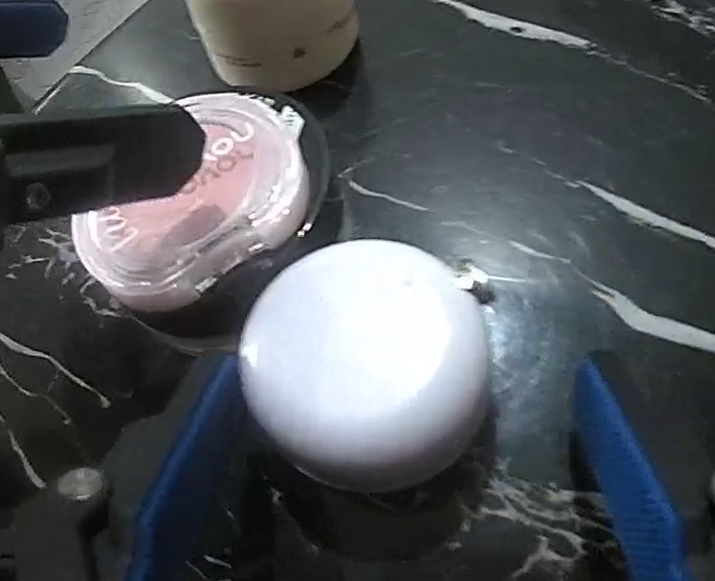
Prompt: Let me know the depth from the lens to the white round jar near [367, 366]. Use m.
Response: 0.111

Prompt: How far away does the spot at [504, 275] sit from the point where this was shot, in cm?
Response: 15.5

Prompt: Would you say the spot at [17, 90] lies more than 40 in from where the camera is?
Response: Nope.

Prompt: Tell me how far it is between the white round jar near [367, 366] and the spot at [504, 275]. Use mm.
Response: 60

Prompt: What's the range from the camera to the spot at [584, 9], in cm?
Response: 19.7

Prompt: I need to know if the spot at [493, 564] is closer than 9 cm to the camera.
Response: Nope.

